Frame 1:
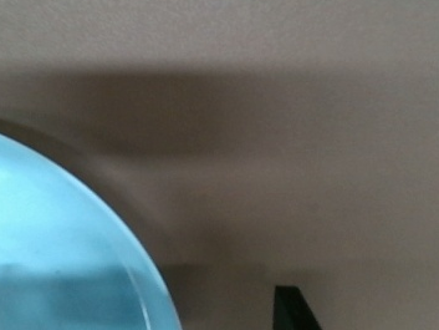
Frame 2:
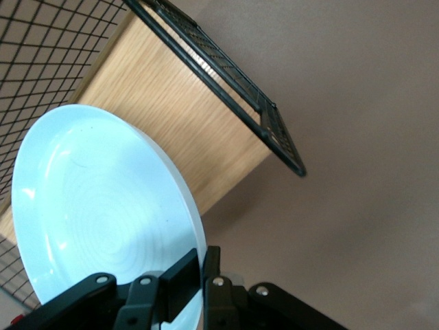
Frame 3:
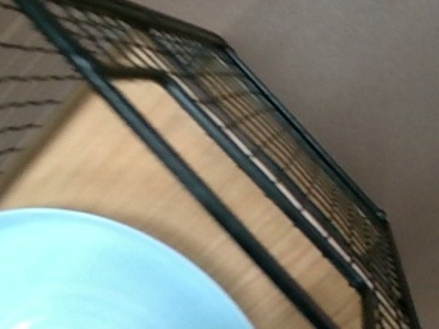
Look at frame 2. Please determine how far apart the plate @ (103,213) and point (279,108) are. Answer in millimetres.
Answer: About 254mm
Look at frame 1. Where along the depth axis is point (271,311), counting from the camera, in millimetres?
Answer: About 177mm
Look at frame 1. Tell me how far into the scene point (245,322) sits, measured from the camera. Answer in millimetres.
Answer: About 177mm
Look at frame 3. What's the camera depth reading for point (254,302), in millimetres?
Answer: About 226mm
